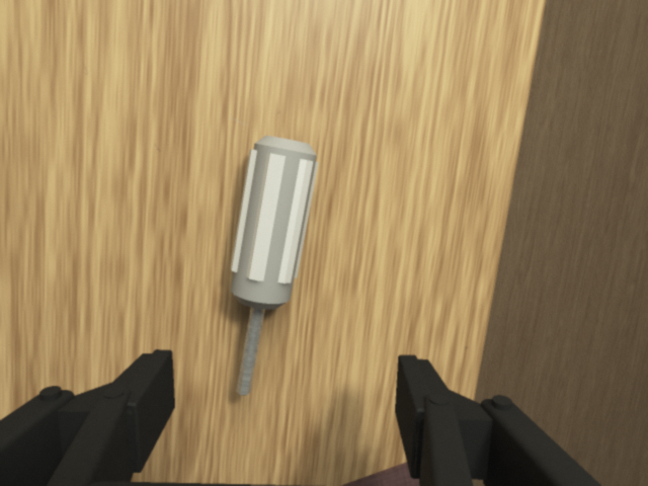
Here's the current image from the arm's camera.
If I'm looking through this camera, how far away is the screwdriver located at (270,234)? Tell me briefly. The distance from the camera to the screwdriver located at (270,234) is 15.1 cm.
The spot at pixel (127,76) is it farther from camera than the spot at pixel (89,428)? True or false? True.
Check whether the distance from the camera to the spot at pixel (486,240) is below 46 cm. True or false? True.
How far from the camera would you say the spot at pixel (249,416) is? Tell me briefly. Measured from the camera, the spot at pixel (249,416) is 18.4 cm away.
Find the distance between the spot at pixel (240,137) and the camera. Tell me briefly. In this image, the depth of the spot at pixel (240,137) is roughly 16.3 cm.
